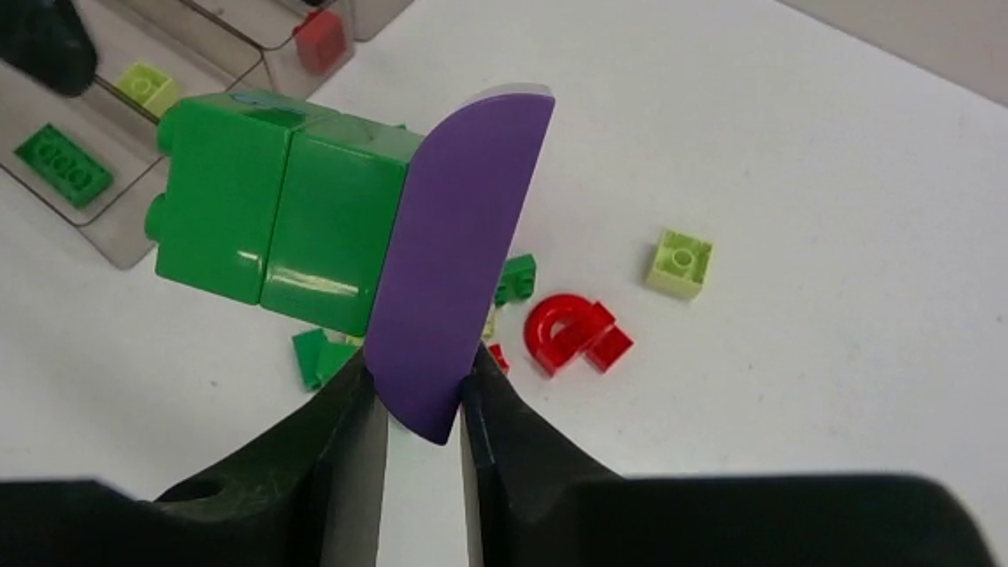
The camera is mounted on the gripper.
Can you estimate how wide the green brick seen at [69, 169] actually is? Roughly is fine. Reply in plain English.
The green brick seen at [69, 169] has a width of 31 mm.
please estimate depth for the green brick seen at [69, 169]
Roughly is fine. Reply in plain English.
The green brick seen at [69, 169] appears at a camera distance of 458 mm.
